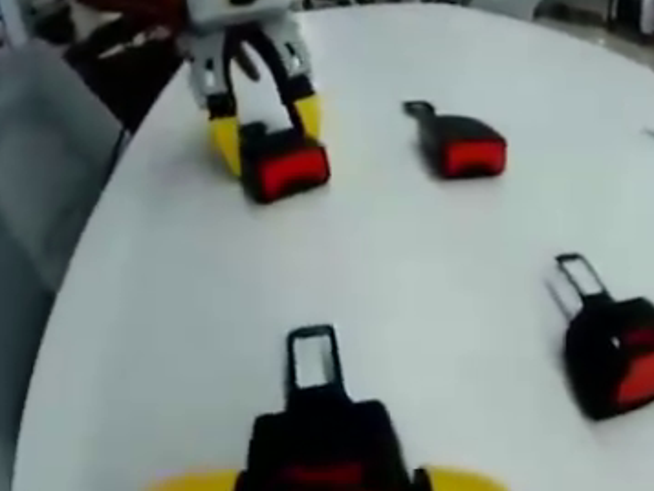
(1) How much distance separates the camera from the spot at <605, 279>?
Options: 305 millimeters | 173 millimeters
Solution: 173 millimeters
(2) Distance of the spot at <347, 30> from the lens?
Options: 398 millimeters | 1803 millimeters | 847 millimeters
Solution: 847 millimeters
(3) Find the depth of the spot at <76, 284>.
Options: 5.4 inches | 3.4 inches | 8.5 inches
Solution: 8.5 inches
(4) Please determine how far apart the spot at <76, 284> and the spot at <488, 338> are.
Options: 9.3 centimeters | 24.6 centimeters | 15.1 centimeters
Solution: 24.6 centimeters
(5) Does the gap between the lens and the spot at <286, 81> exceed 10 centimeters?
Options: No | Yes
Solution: Yes
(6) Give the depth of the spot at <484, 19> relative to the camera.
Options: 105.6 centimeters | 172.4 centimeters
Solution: 105.6 centimeters
